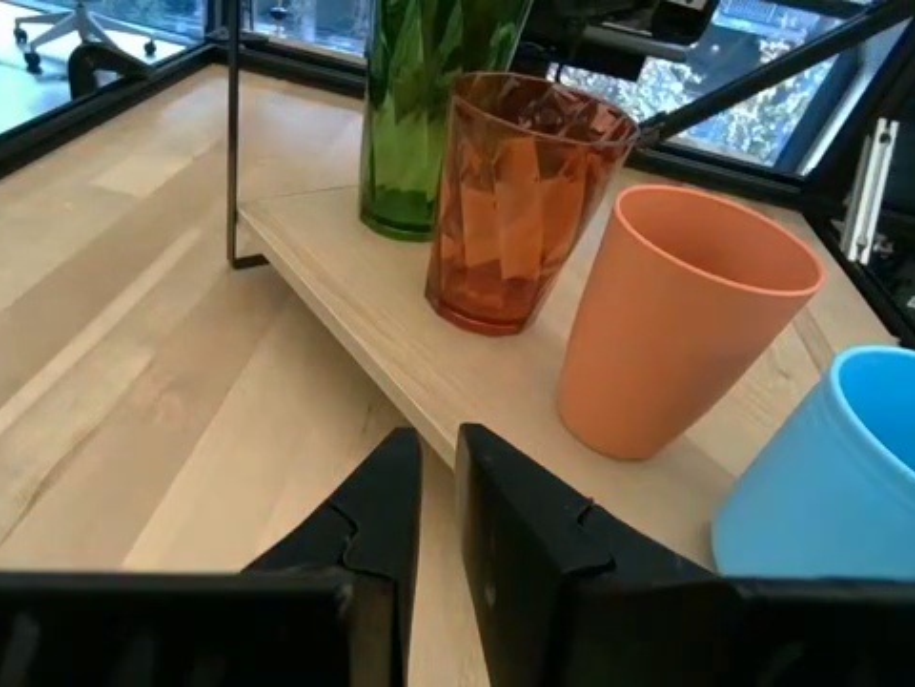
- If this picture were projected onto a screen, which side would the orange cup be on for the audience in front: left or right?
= right
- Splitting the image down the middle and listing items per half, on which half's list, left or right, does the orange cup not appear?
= left
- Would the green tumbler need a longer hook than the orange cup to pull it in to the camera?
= yes
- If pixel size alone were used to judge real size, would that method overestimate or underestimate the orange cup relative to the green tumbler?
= overestimate
